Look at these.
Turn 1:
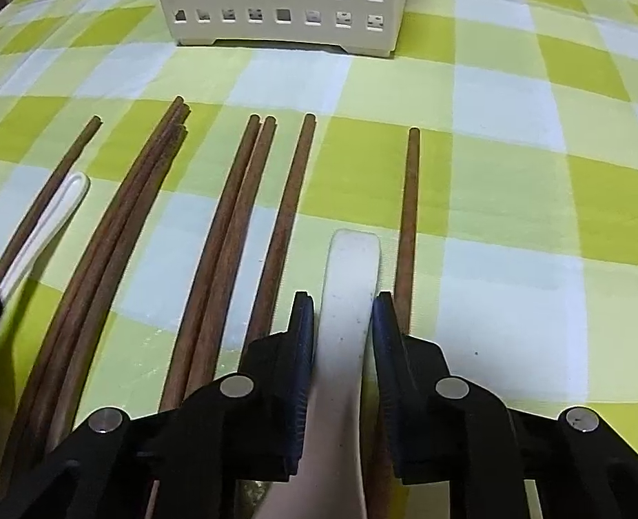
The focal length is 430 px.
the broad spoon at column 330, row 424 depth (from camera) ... 11.4 cm.
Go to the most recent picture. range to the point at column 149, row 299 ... 15.2 cm.
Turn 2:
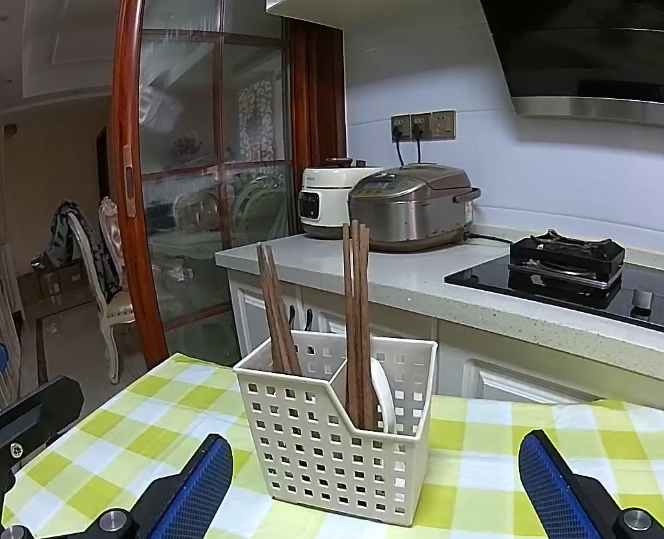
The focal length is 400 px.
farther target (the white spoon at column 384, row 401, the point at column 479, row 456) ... The point at column 479, row 456.
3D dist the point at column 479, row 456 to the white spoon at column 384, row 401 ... 15.3 cm.
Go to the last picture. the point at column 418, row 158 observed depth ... 130.2 cm.
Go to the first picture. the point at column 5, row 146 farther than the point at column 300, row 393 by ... 12.2 cm.
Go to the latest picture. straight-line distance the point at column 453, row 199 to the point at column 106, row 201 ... 296.9 cm.
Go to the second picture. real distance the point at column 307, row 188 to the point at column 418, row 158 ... 38.9 cm.
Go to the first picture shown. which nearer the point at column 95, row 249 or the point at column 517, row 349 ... The point at column 517, row 349.
